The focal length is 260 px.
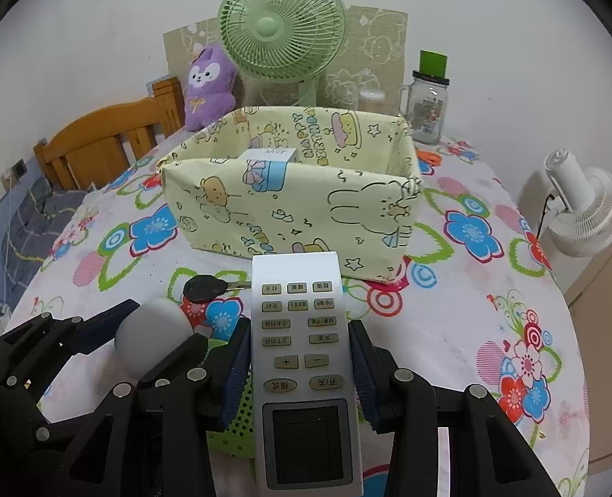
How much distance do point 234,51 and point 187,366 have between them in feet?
1.50

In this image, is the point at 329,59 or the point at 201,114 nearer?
the point at 329,59

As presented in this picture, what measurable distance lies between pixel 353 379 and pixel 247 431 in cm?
8.4

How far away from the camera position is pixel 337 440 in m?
0.08

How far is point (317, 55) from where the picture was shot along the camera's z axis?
0.31 meters

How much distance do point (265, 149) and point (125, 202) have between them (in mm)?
256

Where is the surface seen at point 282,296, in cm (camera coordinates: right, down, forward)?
(-1.1, 2.2, 11.7)

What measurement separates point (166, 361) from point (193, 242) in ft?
0.49

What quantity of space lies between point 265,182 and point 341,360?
0.11 m

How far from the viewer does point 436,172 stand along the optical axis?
0.35 meters

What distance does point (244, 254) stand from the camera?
0.22 meters

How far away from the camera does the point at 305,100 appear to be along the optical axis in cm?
44.8

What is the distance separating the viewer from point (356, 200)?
0.15 meters

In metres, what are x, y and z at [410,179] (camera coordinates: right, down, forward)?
(0.061, -0.041, 0.138)

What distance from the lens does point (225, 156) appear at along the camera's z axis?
262mm

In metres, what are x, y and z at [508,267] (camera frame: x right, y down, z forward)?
(0.222, 0.017, 0.215)

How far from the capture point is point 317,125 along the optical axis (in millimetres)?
266

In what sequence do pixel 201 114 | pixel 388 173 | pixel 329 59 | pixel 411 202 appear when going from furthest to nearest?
1. pixel 201 114
2. pixel 329 59
3. pixel 388 173
4. pixel 411 202

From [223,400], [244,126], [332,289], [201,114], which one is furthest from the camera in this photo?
[201,114]

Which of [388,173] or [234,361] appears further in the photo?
[388,173]

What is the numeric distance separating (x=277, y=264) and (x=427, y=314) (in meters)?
0.14

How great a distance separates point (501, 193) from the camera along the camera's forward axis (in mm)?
323

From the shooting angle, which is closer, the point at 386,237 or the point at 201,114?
the point at 386,237
